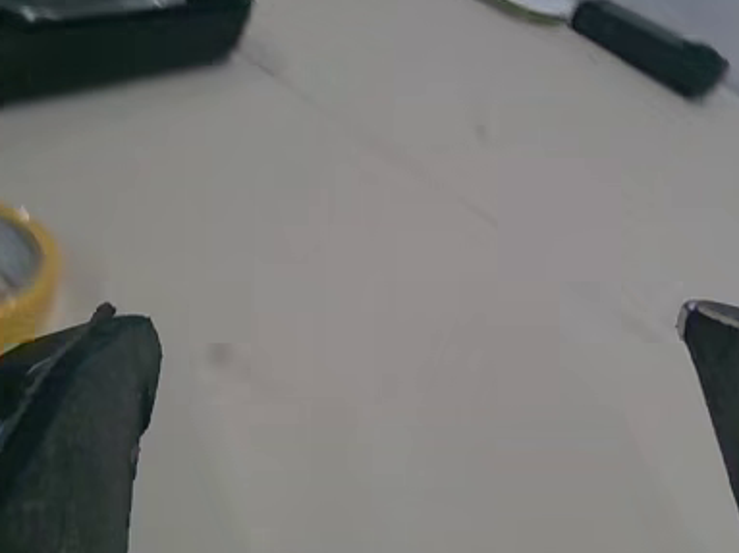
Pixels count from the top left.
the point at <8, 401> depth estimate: 6.9 cm
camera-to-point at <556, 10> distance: 62.8 cm
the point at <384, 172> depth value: 33.6 cm
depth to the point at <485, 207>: 34.2 cm
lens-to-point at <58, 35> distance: 28.0 cm
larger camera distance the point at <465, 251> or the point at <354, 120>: the point at <354, 120>
